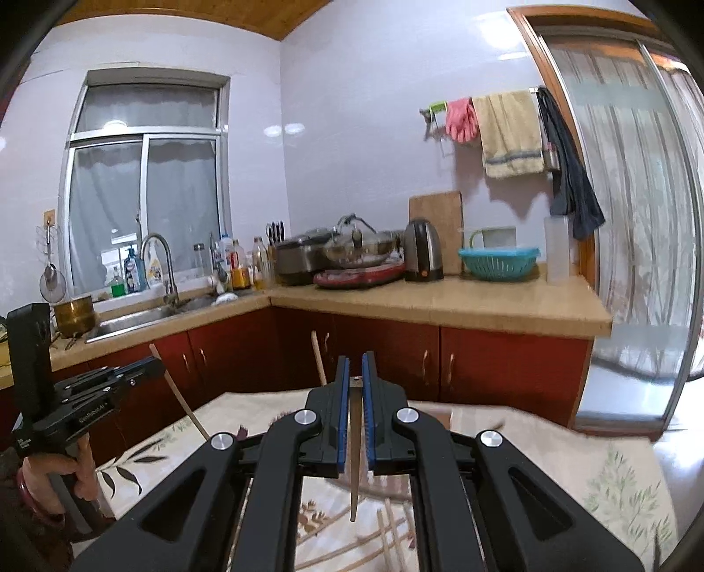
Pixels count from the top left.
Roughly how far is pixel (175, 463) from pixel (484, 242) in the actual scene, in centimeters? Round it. They're about 108 cm apart.
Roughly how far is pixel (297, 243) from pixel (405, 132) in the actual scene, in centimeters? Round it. They're about 74 cm apart.
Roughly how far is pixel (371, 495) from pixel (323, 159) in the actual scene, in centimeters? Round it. They're about 161 cm apart.
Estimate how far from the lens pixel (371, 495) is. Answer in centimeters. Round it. 31 cm, roughly.
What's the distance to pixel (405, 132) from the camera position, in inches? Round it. Maybe 43 in.
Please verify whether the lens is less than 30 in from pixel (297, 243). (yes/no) no
